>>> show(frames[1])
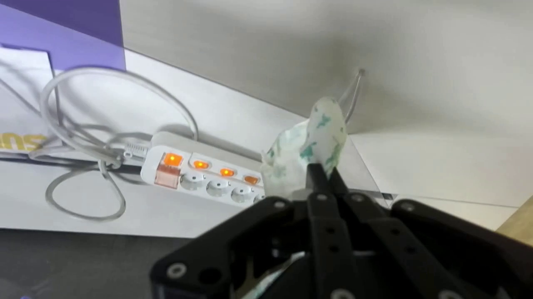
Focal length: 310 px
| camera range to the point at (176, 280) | 0.08 m |
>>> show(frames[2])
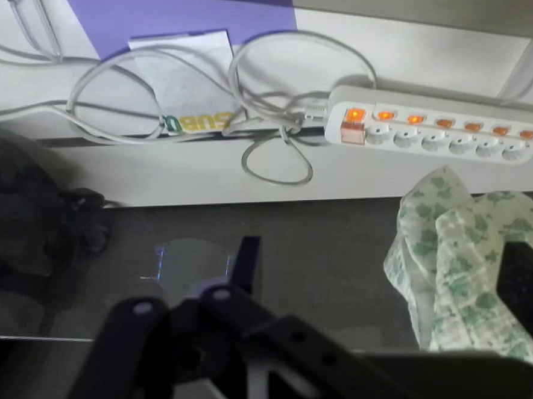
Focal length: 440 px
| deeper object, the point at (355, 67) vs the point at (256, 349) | the point at (355, 67) |
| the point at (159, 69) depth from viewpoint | 0.59 m |
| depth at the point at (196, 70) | 0.58 m |
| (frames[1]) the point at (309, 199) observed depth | 0.13 m |
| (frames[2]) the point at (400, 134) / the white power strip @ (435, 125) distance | 0.05 m |
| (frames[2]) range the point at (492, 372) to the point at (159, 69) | 0.58 m |
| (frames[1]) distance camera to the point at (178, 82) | 0.42 m |
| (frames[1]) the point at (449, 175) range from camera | 0.62 m |
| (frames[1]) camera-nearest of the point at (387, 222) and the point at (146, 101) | the point at (387, 222) |
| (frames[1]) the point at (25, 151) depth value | 0.44 m |
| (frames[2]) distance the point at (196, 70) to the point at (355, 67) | 0.21 m |
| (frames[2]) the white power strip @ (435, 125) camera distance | 0.60 m |
